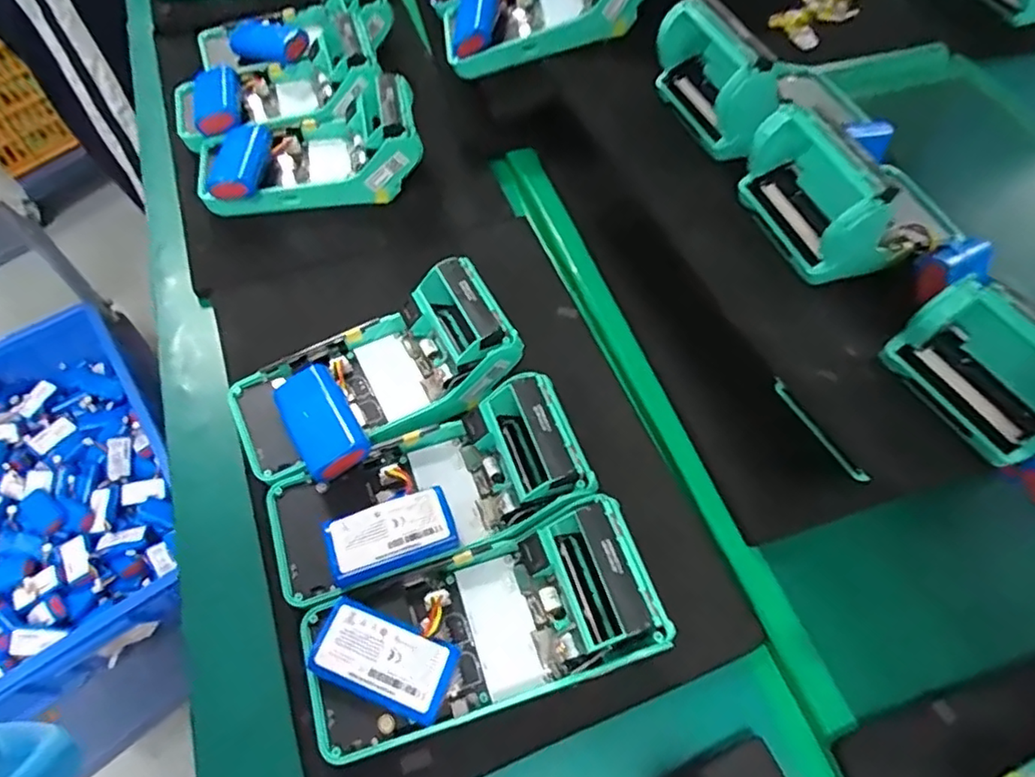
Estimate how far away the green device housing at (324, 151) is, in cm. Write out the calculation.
Edge pixels: (198, 198), (412, 103)
True span ≈ 18.1 cm
Apparent span = √((412 − 198)² + (198 − 103)²) = 234 px
Focal length ≈ 600 px
Distance from the camera = focal length × true span ÷ apparent span = 600 × 18.1 ÷ 234 = 46.4 cm
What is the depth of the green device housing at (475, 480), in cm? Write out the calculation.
Edge pixels: (279, 573), (575, 433)
True span ≈ 17.6 cm
Apparent span = √((575 − 279)² + (573 − 433)²) = 327 px
Distance from the camera = focal length × true span ÷ apparent span = 600 × 17.6 ÷ 327 = 32.3 cm
